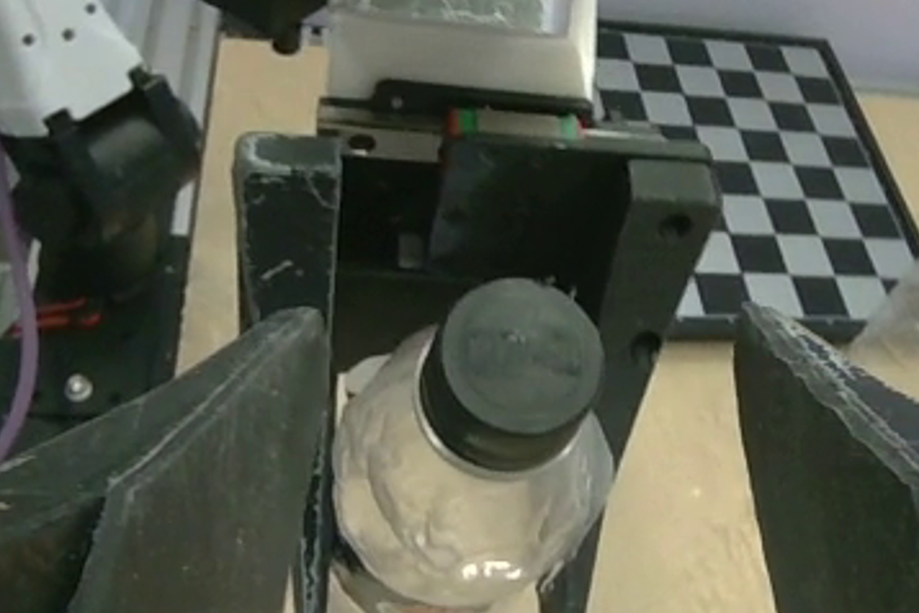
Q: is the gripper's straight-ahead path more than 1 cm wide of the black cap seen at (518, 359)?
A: Yes
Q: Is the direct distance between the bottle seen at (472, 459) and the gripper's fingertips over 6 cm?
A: No
